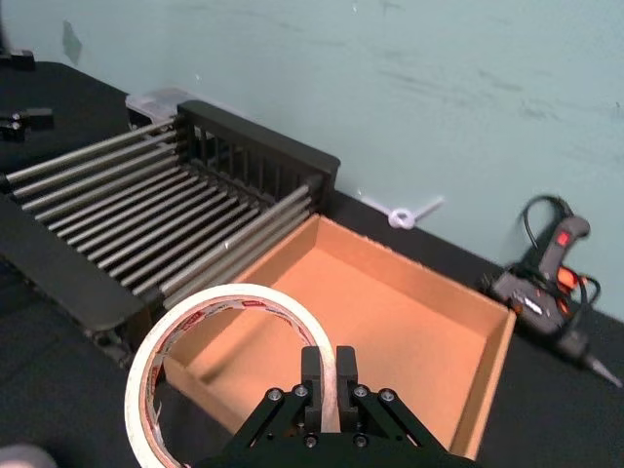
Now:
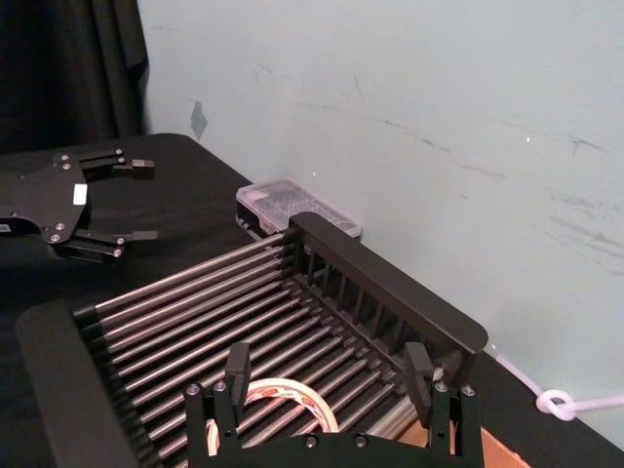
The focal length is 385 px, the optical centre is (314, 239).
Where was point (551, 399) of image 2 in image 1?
[397, 214]
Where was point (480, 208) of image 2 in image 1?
[331, 75]
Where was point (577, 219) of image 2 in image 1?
[394, 68]
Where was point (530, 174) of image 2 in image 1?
[360, 37]
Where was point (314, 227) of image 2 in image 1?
[201, 110]
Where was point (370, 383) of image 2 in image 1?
[264, 221]
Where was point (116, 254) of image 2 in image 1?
[15, 127]
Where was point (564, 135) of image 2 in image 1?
[376, 0]
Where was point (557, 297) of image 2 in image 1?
[391, 136]
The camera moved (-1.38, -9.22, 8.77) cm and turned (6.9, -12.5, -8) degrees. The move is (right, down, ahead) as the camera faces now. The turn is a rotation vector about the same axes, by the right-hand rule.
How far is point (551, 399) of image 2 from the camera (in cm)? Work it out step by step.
In image 1: (397, 214)
Lens distortion: small
Corrected for the turn = (397, 214) rotated by (-6.9, 12.5, 8) degrees = (490, 279)
Shift in y = 279 - 399 = -120 px
Pixels from centre = 279 - 239 = 40 px
Depth = (focal length × move down - pixels from centre × move ahead) / shift = (385 × (-9.22) - 40 × 8.77) / (-120) = (-3549.7 - 350.8) / (-120) = -3900.5 / (-120) = 32.5 cm
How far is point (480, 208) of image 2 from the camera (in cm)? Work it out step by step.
In image 1: (331, 75)
Lens distortion: small
Corrected for the turn = (331, 75) rotated by (-6.9, 12.5, 8) degrees = (434, 132)
Shift in y = 132 - 208 = -76 px
Pixels from centre = 132 - 239 = -107 px
Depth = (focal length × move down - pixels from centre × move ahead) / shift = (385 × (-9.22) - (-107) × 8.77) / (-76) = (-3549.7 - (-938.39)) / (-76) = -2611.31 / (-76) = 34.4 cm
